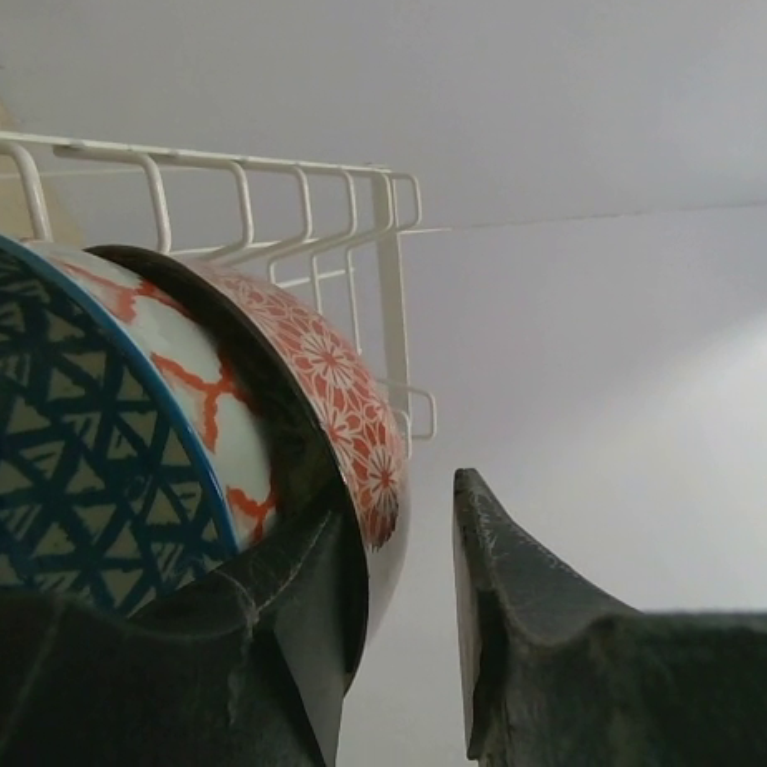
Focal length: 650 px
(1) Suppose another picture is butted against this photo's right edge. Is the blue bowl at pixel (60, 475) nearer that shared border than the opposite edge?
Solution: No
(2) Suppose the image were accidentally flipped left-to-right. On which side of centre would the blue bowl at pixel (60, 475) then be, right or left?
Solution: Right
